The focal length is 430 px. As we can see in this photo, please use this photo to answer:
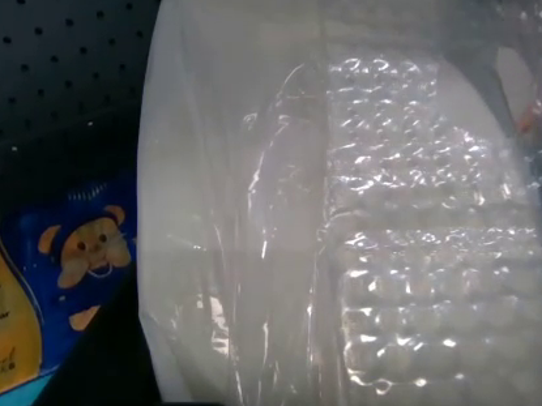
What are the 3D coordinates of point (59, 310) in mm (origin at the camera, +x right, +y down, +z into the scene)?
(-141, 72, 287)

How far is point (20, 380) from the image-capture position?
0.263 metres

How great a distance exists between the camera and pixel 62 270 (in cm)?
30.6

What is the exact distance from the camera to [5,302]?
0.968ft

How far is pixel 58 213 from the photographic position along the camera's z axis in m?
0.341

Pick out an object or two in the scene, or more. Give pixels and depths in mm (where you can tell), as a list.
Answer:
- pack (391, 240)
- cartoon bear (92, 249): 315 mm

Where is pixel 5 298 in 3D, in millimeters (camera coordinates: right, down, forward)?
(-182, 66, 297)

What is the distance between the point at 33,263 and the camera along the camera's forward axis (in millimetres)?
313

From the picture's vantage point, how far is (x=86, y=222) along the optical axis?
332mm

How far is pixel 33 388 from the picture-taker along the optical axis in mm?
270

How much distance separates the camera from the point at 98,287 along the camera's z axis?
29.5 centimetres
